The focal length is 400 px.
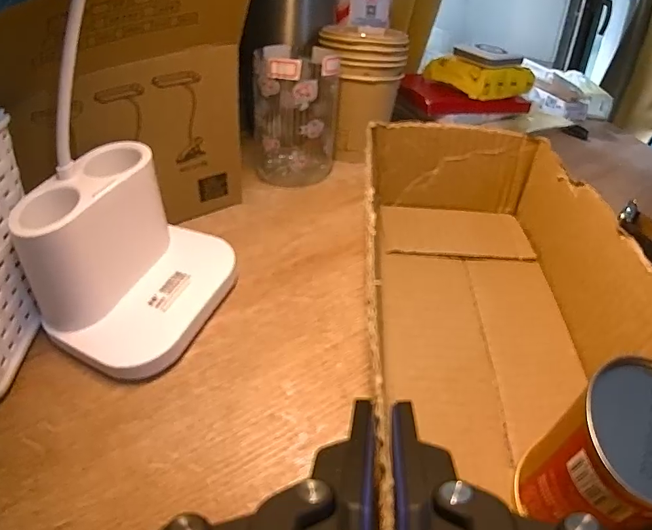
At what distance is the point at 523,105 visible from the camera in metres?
0.462

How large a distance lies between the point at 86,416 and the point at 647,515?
22.3cm

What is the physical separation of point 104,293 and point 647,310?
10.22 inches

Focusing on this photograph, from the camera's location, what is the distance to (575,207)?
0.204 m

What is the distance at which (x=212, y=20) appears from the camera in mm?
197

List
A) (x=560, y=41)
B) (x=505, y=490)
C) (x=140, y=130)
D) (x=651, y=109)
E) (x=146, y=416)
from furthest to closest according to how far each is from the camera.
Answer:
(x=560, y=41) → (x=651, y=109) → (x=140, y=130) → (x=146, y=416) → (x=505, y=490)

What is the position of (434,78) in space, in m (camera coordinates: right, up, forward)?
(0.125, 0.234, 0.447)

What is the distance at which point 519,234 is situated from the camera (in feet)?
0.869

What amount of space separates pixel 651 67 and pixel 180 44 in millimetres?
1240

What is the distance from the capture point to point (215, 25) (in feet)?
0.661

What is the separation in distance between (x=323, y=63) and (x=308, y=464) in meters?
0.246

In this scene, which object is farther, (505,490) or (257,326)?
(257,326)

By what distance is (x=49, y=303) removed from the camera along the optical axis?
16.7cm

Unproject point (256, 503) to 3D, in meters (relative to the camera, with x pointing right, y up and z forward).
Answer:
(-0.029, -0.090, 0.134)

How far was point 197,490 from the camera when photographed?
0.446 feet

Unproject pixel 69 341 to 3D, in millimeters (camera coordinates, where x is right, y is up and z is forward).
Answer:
(-133, -34, 174)

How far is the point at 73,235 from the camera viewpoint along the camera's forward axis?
6.19 inches

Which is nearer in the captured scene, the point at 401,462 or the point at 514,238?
the point at 401,462

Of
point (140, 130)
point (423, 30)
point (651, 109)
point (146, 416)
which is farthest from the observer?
point (651, 109)

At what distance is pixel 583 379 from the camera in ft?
0.565

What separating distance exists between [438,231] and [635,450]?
199 millimetres

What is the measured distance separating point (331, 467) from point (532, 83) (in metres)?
0.545
